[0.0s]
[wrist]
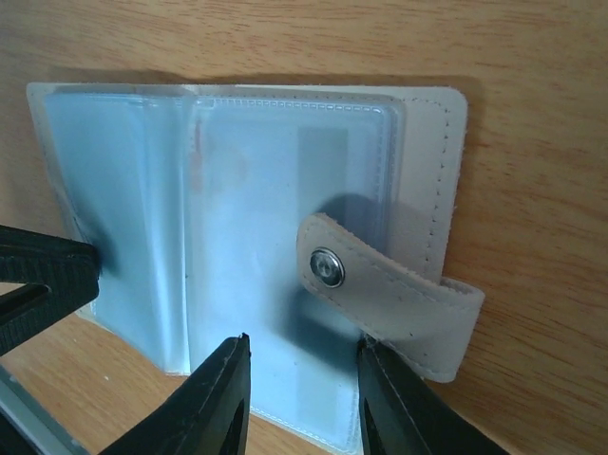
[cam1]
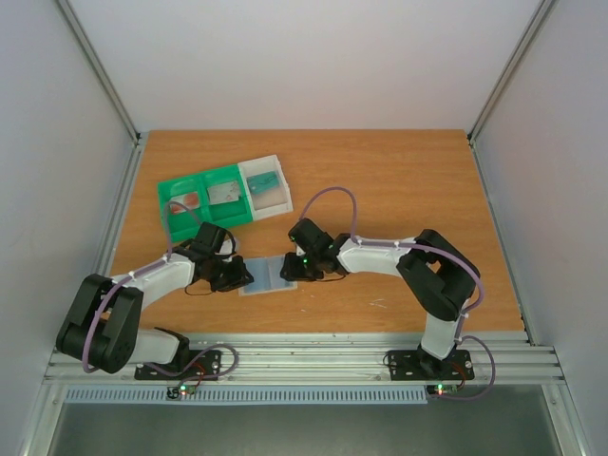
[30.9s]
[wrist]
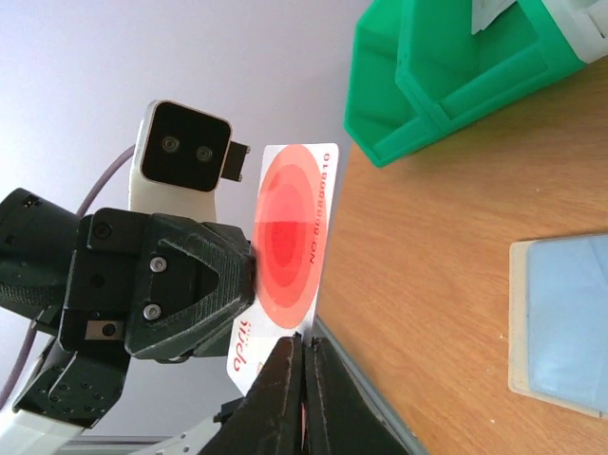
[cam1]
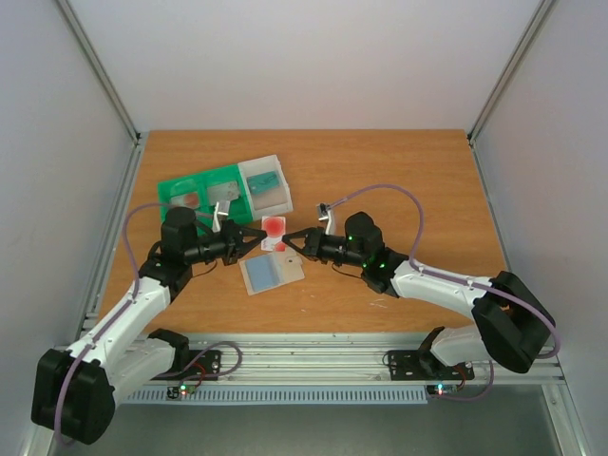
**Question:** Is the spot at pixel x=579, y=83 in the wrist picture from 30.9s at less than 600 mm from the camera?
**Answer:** Yes

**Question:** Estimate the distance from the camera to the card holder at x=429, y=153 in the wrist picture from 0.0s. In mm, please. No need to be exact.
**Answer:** The camera is 79 mm from the card holder at x=429, y=153 in the wrist picture from 0.0s.

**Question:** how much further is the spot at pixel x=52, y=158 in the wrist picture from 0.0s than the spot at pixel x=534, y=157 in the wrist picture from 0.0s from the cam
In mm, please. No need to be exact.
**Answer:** The gap is 74 mm.

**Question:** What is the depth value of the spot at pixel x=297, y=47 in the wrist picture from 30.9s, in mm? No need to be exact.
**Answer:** Roughly 625 mm.

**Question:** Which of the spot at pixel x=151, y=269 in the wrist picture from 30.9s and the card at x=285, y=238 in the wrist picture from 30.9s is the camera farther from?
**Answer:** The spot at pixel x=151, y=269 in the wrist picture from 30.9s.

